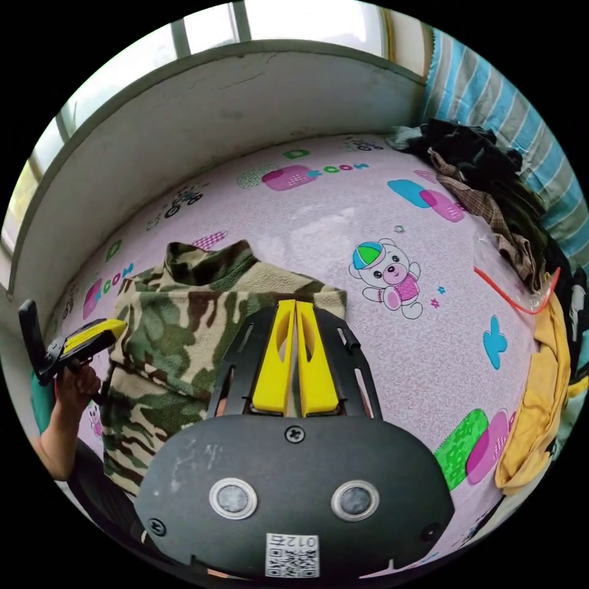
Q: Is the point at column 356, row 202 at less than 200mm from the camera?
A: no
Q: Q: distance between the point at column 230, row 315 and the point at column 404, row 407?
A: about 272mm
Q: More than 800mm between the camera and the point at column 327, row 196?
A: no
